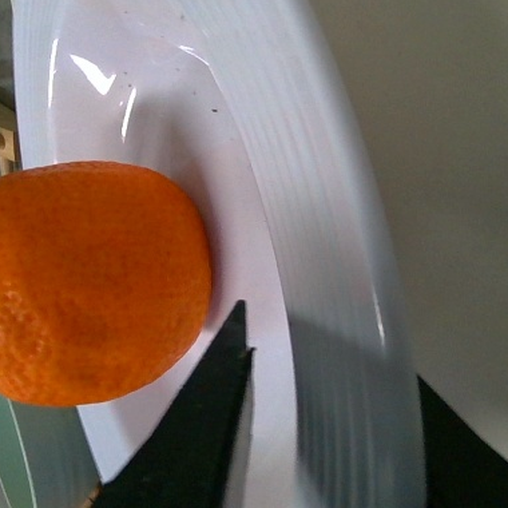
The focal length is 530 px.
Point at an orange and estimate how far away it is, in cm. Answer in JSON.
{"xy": [80, 273], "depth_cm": 12.6}
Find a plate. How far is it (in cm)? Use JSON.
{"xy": [173, 56], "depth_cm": 15.4}
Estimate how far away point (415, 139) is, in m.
0.09
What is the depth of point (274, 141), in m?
0.07
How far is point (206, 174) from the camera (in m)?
0.15
